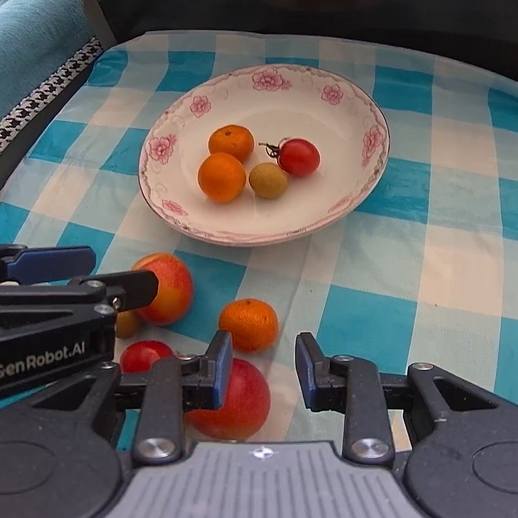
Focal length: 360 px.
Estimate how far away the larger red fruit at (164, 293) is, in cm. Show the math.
Real size ≈ 4.4 cm
Edges: (160, 252), (167, 324)
Size in the image = √((167 - 160)² + (324 - 252)²) = 72 px
Distance from the camera = focal length × real size / size in the image = 360 × 4.4 / 72 = 22.0 cm
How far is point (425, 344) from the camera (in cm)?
19.5
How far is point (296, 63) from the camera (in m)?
0.327
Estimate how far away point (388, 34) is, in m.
0.280
